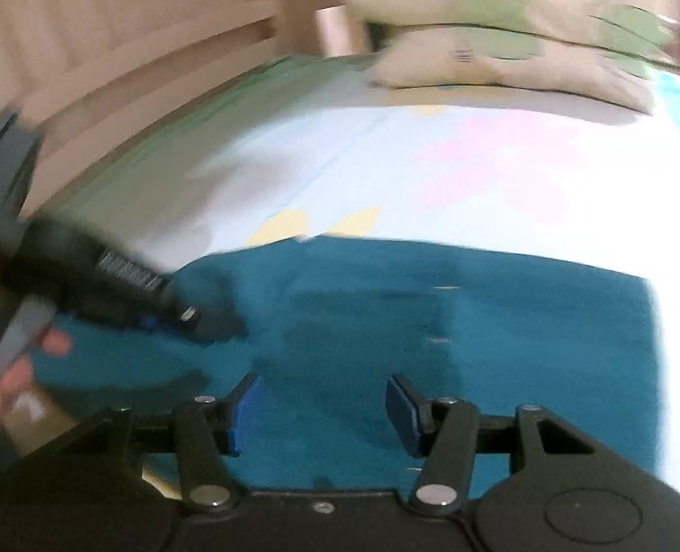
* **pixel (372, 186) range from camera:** 42.2 cm
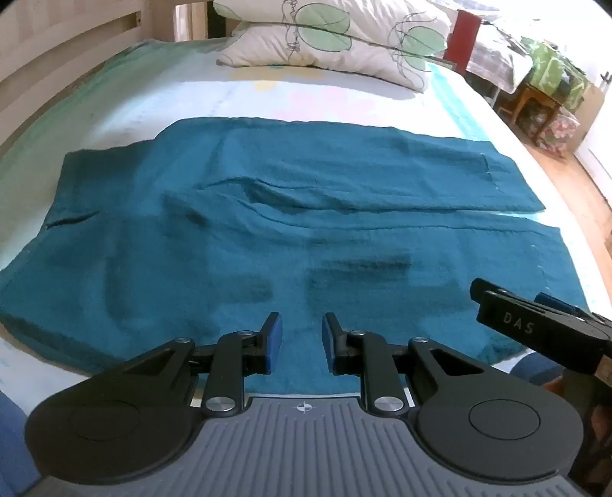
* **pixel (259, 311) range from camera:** 27.3 cm
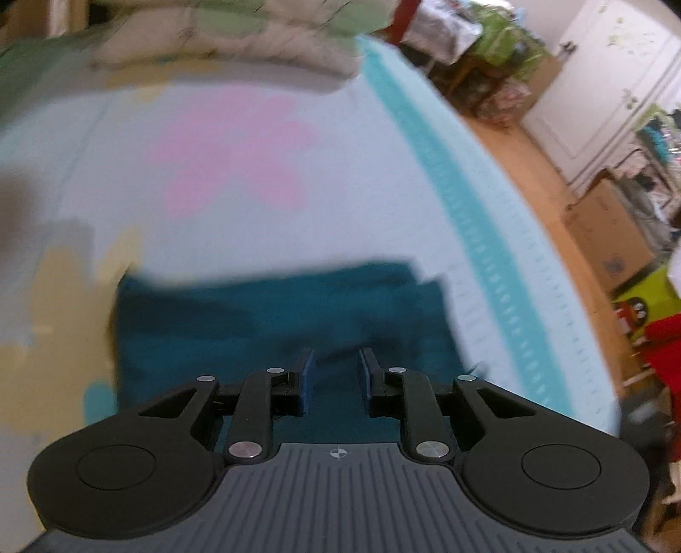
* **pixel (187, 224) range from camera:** 29.5 cm
